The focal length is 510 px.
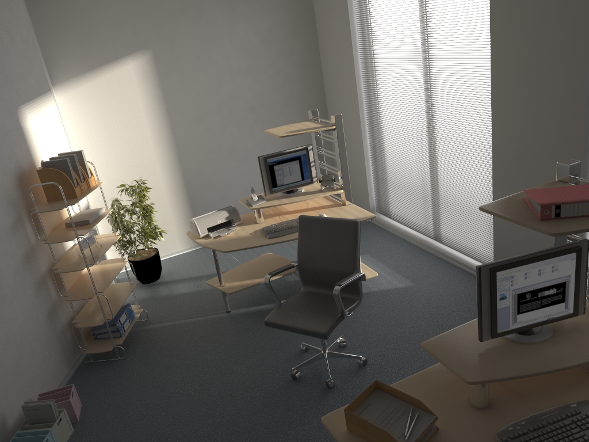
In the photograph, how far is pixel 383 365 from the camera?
12.0ft

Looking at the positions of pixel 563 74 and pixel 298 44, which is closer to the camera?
pixel 563 74

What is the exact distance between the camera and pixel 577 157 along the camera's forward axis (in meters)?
3.31

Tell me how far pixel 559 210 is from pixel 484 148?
7.37ft

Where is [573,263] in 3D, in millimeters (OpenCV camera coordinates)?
(1206, 183, 2207)

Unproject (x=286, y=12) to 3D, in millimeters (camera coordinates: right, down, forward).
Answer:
(-96, -2396, 5861)

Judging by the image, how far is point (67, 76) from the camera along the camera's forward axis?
5152mm

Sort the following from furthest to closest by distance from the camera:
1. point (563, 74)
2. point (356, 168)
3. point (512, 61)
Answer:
point (356, 168) > point (512, 61) > point (563, 74)

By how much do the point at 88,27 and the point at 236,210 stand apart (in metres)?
2.44

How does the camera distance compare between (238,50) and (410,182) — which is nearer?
(410,182)

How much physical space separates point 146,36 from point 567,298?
186 inches

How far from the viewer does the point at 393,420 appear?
82.4 inches

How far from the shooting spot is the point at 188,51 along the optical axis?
555 centimetres

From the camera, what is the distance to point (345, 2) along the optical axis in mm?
5308

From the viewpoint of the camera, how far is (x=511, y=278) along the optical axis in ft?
7.11

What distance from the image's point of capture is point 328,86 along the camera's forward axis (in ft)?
20.4

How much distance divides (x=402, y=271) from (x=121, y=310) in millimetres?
2604

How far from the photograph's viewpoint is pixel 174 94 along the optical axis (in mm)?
5618

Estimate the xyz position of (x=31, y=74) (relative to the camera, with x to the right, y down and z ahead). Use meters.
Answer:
(-2.15, -1.20, 4.16)

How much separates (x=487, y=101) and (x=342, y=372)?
2436mm

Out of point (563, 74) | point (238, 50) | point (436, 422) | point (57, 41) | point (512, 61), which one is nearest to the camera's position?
point (436, 422)

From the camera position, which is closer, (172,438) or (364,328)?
(172,438)

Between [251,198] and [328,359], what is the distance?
162cm
